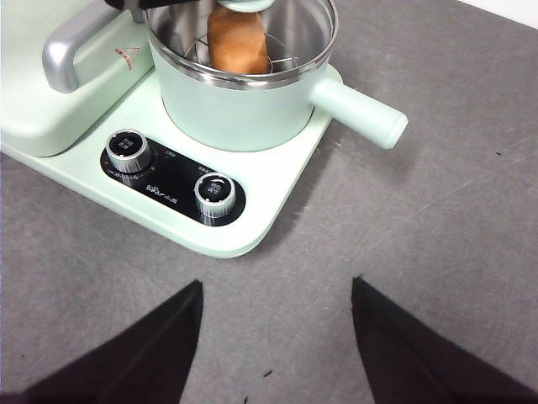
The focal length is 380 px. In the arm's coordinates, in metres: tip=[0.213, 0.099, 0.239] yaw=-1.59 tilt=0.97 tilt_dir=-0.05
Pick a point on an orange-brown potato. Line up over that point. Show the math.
Orange-brown potato: at (239, 41)
Going straight down, the gripper lands at: (262, 394)
Gap right in the image ≈ -0.027 m
Gap up in the image ≈ 0.234 m
Image right, in the arm's axes = (cos(yaw), sin(yaw)) = (cos(-1.59), sin(-1.59)) = (-0.019, -1.000)
Image up, in the arm's axes = (-sin(yaw), cos(yaw)) = (1.000, -0.019)
Move = gap right * image right + gap up * image up = -0.027 * (-0.019, -1.000) + 0.234 * (1.000, -0.019) = (0.235, 0.023) m
New position = tip + move = (0.213, 0.099) + (0.235, 0.023) = (0.448, 0.122) m
Distance to move = sqrt(0.235^2 + 0.023^2) = 0.236 m
Already lined up (within 0.02 m)? 0.236 >= 0.02, so no
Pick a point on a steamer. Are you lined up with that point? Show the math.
Steamer: at (244, 110)
Going straight down, the gripper lands at: (262, 394)
Gap right in the image ≈ -0.023 m
Gap up in the image ≈ 0.189 m
Image right, in the arm's axes = (cos(yaw), sin(yaw)) = (cos(-1.59), sin(-1.59)) = (-0.019, -1.000)
Image up, in the arm's axes = (-sin(yaw), cos(yaw)) = (1.000, -0.019)
Move = gap right * image right + gap up * image up = -0.023 * (-0.019, -1.000) + 0.189 * (1.000, -0.019) = (0.189, 0.019) m
New position = tip + move = (0.213, 0.099) + (0.189, 0.019) = (0.402, 0.118) m
Distance to move = sqrt(0.189^2 + 0.019^2) = 0.190 m
Lined up (within 0.02 m)? 0.190 >= 0.02, so no
